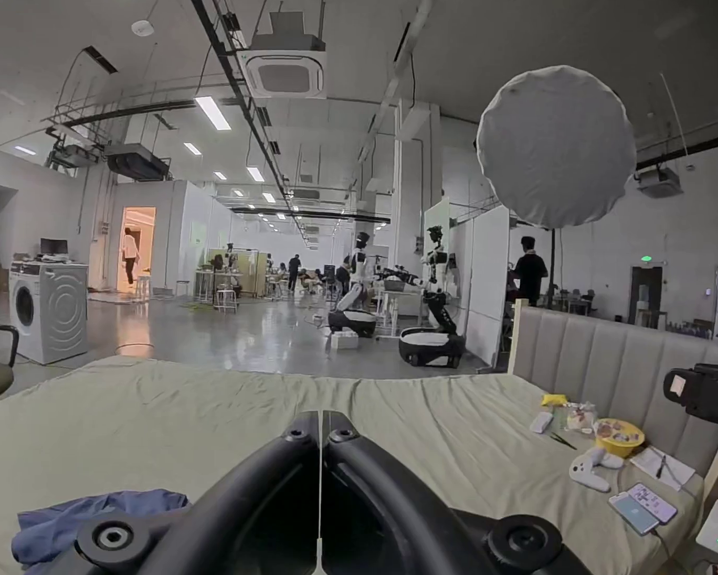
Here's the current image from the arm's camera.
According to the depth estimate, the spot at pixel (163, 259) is 6.1 meters from the camera.
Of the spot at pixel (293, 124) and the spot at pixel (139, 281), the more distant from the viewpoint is the spot at pixel (293, 124).
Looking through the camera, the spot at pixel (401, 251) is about 6.1 meters away.
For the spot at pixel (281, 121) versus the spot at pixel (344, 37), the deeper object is the spot at pixel (281, 121).
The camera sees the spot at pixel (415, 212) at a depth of 6.3 meters.
